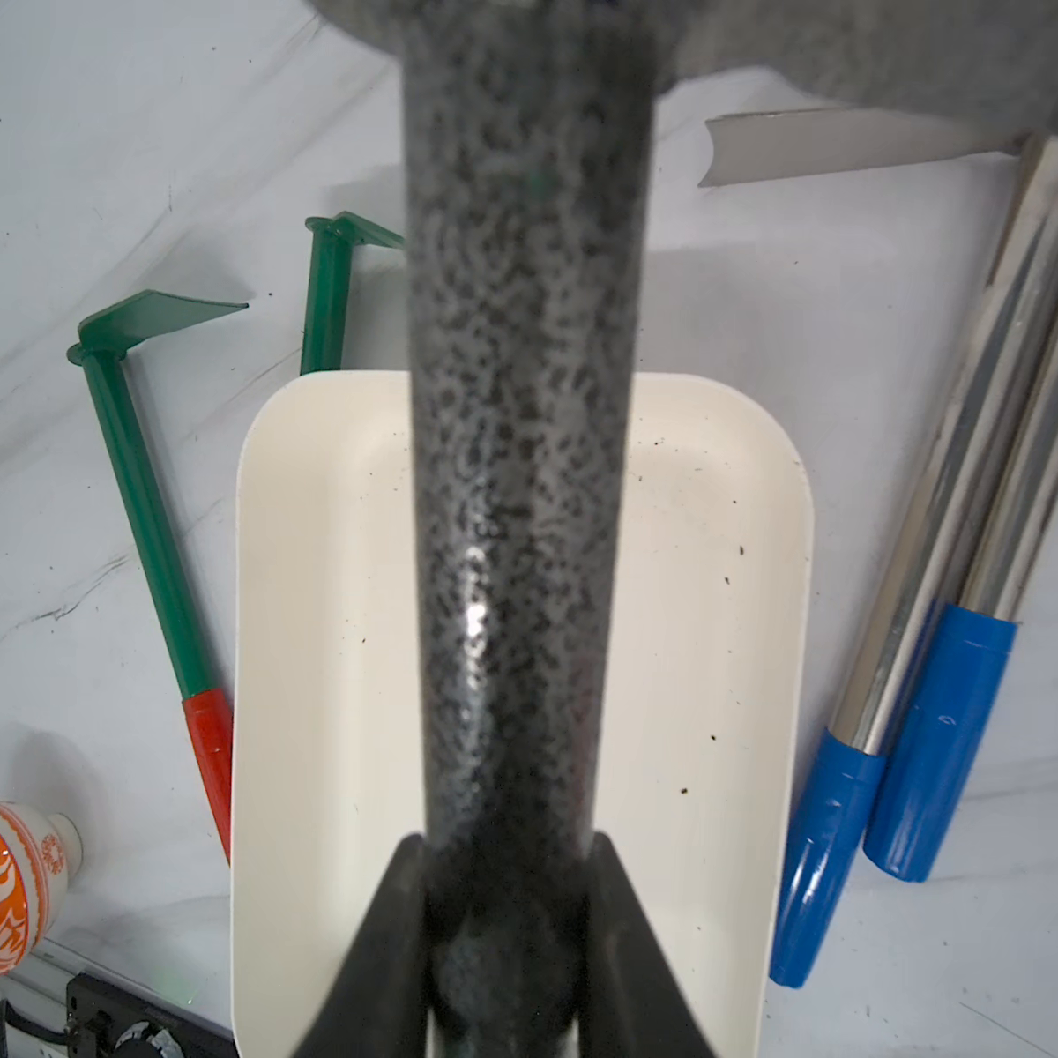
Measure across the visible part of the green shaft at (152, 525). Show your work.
True size ≈ 22.4 cm
Opposite edges: (98, 350), (203, 691)
Apparent size = √((203 - 98)² + (691 - 350)²) = 357 px
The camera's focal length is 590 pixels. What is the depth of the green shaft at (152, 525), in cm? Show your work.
Distance = focal length · true size / apparent size = 590 · 22.4 / 357 = 37.0 cm
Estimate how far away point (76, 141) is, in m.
0.426
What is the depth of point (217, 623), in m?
0.398
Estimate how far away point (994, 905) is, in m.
0.259
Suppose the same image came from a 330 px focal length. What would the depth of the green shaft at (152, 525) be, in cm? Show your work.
Distance = focal length · true size / apparent size = 330 · 22.4 / 357 = 20.7 cm
